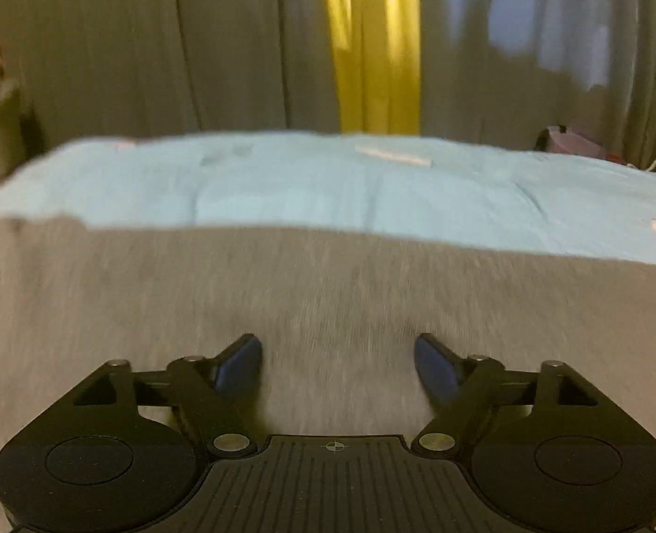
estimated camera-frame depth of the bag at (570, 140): 851 mm
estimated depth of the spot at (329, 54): 850 mm
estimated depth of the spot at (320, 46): 831 mm
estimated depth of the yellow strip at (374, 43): 798 mm
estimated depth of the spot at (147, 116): 912 mm
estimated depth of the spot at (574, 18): 665 mm
